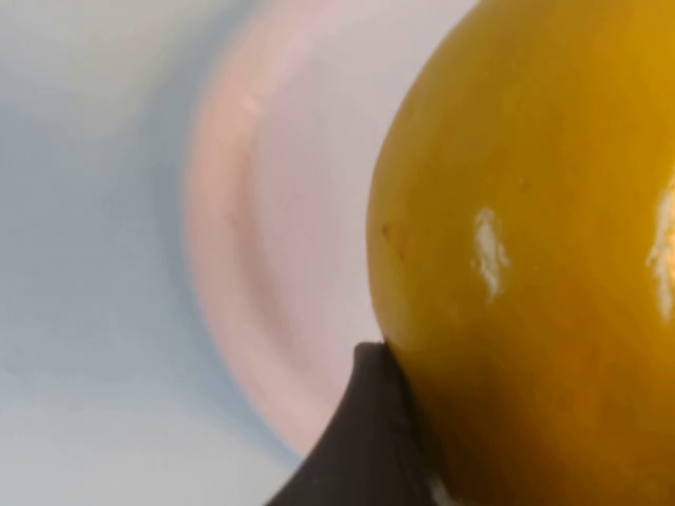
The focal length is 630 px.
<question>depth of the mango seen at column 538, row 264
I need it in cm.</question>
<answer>Roughly 7.5 cm from the viewpoint.</answer>
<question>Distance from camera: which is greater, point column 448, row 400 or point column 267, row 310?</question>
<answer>Farther: point column 267, row 310</answer>
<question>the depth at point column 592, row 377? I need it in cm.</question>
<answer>It's roughly 7.3 cm from the lens.</answer>
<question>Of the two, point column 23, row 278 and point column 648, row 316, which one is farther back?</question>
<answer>I think point column 23, row 278.</answer>
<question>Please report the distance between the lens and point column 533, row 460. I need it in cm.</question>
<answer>Roughly 8.0 cm from the viewpoint.</answer>
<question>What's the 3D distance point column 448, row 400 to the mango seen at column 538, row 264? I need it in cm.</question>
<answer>roughly 2.4 cm</answer>
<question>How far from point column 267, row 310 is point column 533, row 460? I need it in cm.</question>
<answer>Estimated: 16.4 cm.</answer>
